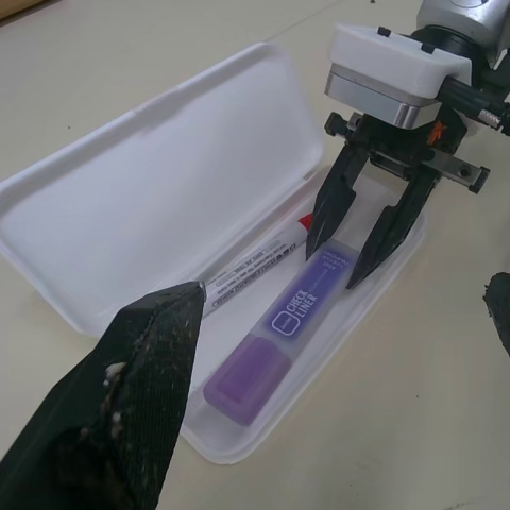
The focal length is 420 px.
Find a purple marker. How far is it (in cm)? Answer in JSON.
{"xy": [249, 376], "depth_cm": 21.8}
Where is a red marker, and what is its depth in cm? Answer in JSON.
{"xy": [237, 276], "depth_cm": 26.5}
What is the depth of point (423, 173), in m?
0.23
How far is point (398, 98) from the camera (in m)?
0.17
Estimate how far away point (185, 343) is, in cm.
8.8
